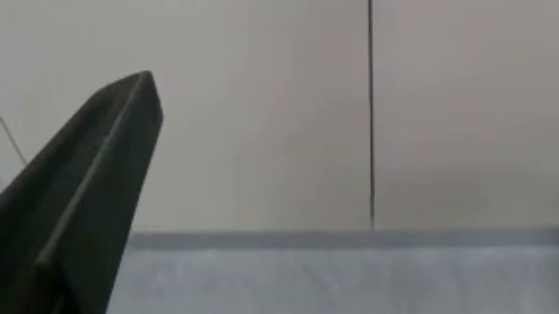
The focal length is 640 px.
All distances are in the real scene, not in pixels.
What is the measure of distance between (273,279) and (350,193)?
0.239 meters

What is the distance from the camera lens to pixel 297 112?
696 mm

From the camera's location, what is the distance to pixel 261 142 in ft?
2.419

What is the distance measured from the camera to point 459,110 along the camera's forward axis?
0.673m

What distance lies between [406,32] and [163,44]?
0.238 metres

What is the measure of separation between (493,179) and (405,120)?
15.7 cm

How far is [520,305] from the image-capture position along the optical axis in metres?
0.886

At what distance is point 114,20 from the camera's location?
620 millimetres

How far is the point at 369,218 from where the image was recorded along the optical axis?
33.05 inches

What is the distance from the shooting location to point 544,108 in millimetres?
660

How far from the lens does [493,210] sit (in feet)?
2.653

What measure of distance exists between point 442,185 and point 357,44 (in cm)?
24.8

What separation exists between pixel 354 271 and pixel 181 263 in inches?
10.44

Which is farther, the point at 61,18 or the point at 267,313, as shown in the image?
the point at 267,313

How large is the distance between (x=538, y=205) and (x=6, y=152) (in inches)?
25.72

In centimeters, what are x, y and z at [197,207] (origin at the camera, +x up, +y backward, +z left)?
(-6.3, -84.3, 10.3)

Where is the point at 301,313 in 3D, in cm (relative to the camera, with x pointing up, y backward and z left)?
(-22.2, -93.0, -3.3)

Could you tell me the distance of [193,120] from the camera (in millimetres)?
717

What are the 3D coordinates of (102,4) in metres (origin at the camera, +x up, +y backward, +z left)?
(0.143, -0.607, 0.163)
